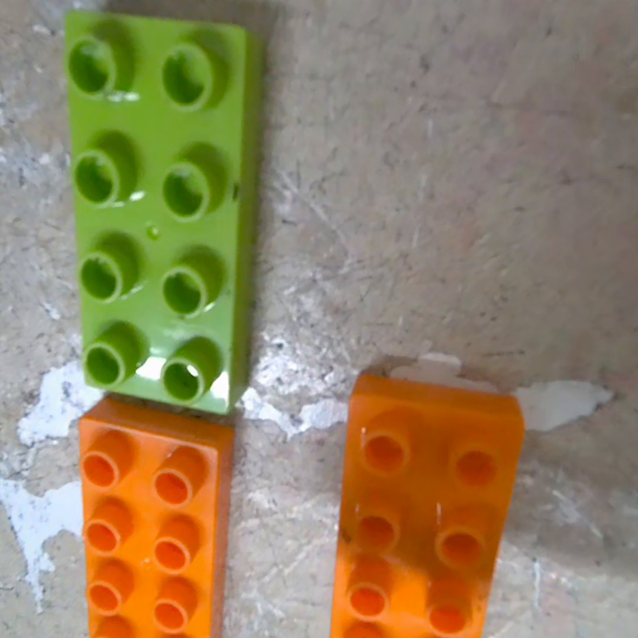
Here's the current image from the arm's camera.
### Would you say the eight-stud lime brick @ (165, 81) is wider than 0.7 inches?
Yes.

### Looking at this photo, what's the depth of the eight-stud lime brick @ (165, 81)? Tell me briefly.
Its depth is about 3.4 inches.

